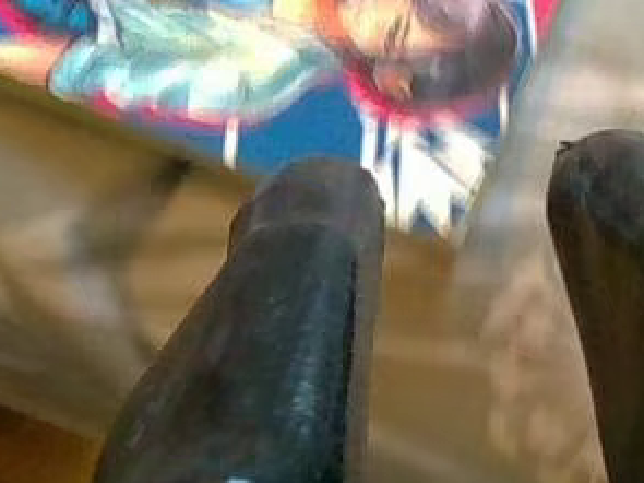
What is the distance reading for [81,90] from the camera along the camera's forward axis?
0.25 metres

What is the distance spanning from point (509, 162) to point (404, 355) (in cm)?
6.1

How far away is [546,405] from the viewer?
0.23 metres

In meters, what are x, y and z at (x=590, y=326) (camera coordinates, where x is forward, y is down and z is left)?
(0.088, 0.009, -0.028)

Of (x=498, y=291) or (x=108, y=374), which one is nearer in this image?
(x=498, y=291)

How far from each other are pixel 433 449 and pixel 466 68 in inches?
4.27

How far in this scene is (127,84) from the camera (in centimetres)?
24.6

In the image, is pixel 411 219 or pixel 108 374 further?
pixel 108 374

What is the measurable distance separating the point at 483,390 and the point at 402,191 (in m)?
0.06

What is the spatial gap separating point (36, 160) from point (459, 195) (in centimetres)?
12.0

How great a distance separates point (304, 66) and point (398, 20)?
3.0cm

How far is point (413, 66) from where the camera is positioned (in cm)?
24.1

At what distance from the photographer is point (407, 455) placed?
25.7cm

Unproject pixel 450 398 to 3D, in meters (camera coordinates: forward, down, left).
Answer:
(0.244, 0.044, -0.036)

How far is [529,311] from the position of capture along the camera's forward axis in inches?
9.18

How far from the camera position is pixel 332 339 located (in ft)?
0.21

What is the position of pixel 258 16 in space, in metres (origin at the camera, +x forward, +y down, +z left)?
(0.250, -0.064, 0.018)

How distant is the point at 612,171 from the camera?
84 millimetres

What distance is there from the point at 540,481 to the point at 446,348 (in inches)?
1.85

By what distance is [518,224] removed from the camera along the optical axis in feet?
0.77
